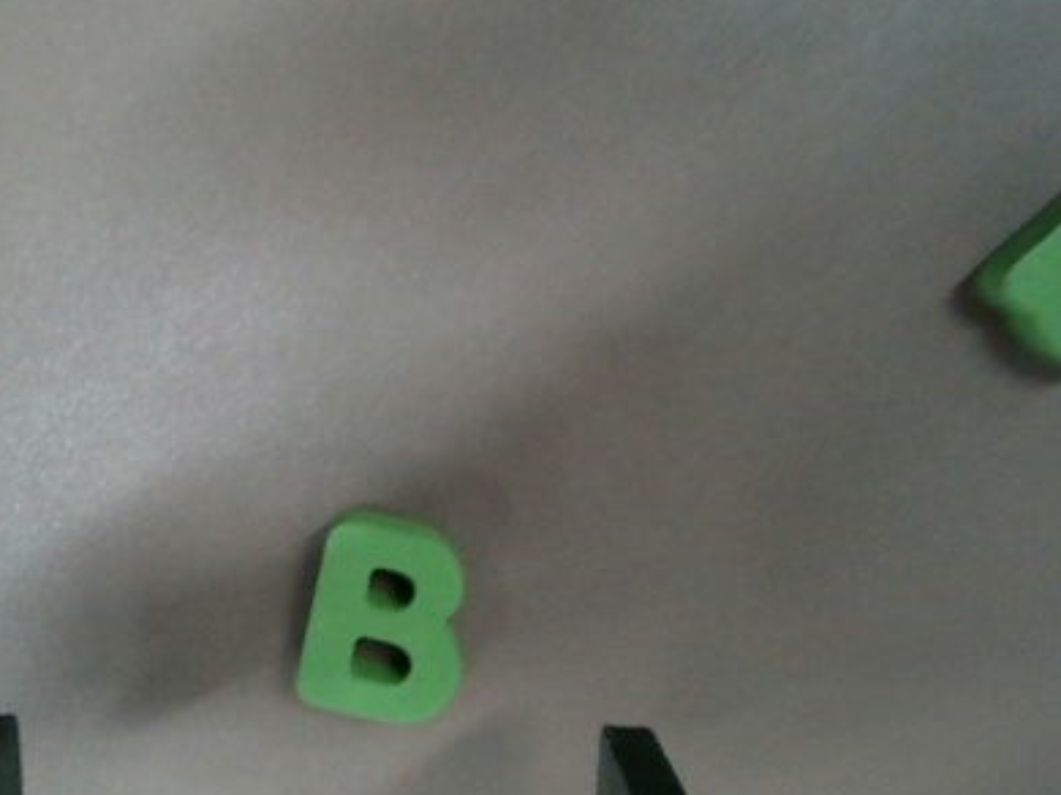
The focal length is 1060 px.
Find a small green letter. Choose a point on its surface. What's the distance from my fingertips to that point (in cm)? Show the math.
Where the fingertips would meet: pixel (309, 783), depth ≈ 16.4 cm
Small green letter: pixel (382, 660), depth ≈ 17.1 cm
Forward = object depth - fingertip depth = 17.1 - 16.4 = 0.7 cm
Right of the fingertips ≈ 1.1 cm
Down from the fingertips ≈ -1.8 cm
Straight-line distance = √(forward² + right² + down²) = √(0.7² + 1.1² + (-1.8)²) = 2.2 cm
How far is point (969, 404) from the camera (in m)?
0.163
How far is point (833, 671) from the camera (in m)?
0.170
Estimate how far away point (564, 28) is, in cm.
15.8
